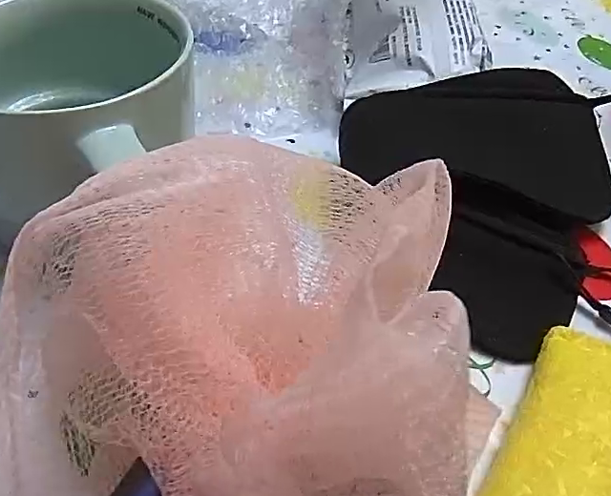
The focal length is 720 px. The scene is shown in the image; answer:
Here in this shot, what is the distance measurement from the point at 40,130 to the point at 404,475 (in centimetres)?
13.7

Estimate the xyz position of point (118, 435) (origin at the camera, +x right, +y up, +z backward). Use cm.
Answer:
(-3.1, -3.1, -11.4)

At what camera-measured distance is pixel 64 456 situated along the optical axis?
11.9 centimetres

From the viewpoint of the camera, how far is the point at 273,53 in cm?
35.6

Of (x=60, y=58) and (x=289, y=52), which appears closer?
(x=60, y=58)

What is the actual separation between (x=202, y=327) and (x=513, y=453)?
114 millimetres

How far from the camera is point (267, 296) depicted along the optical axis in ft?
0.393

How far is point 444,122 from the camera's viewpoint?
0.914ft

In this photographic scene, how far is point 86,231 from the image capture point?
12.0cm

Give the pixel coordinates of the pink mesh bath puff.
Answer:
(227,337)

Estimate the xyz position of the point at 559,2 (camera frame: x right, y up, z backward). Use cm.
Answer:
(18.0, 17.4, -46.0)

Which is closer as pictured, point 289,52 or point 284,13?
point 289,52

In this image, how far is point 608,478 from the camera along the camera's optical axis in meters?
0.179

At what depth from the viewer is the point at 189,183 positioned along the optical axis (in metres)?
0.126

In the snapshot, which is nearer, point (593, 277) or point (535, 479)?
point (535, 479)

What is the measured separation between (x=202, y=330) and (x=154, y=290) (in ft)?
0.035

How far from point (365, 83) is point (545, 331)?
0.463 feet

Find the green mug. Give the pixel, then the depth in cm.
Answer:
(65,89), 25.3 cm

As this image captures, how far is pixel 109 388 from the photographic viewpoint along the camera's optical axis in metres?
0.115
